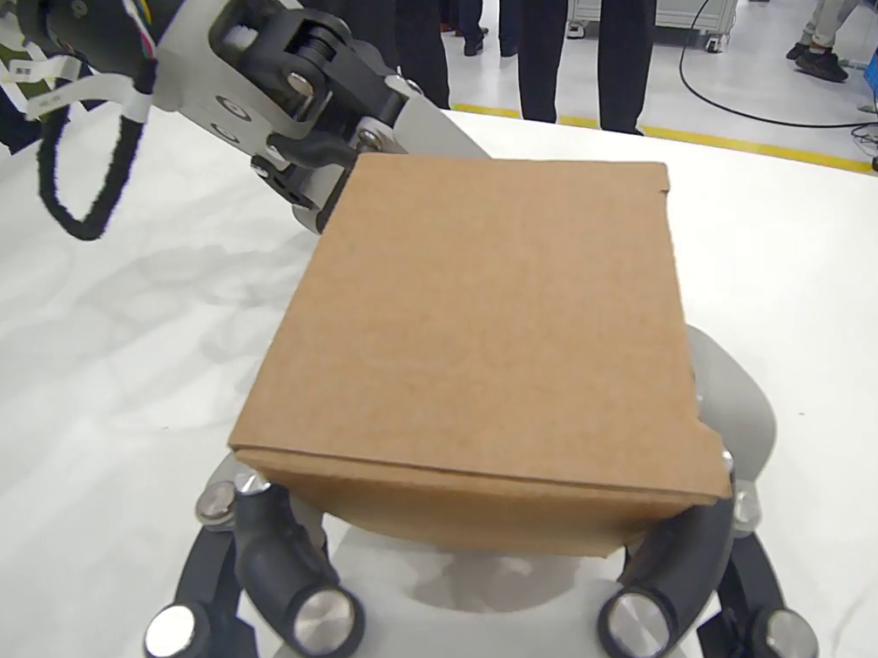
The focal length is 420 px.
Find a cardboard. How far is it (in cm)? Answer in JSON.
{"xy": [476, 372], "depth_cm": 7.8}
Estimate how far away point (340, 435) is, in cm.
7.0
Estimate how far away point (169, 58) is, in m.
0.12
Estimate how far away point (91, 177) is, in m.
0.31
